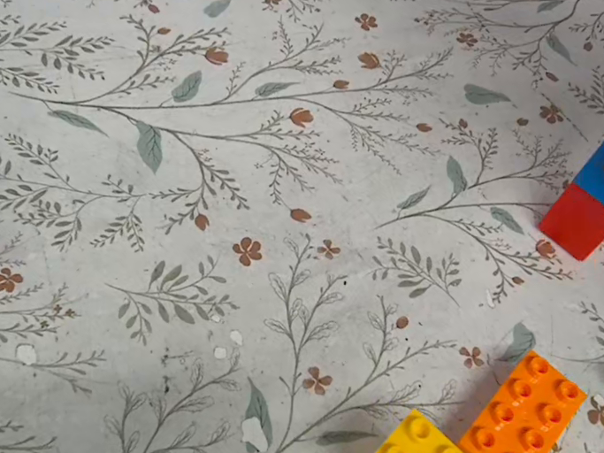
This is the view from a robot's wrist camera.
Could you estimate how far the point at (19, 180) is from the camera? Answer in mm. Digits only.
327
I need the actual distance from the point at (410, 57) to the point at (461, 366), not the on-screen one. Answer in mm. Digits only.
217
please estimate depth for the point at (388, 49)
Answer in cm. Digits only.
43.2
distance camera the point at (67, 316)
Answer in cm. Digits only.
28.5
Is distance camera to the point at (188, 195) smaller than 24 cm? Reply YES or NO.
NO
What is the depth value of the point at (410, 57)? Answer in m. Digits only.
0.430
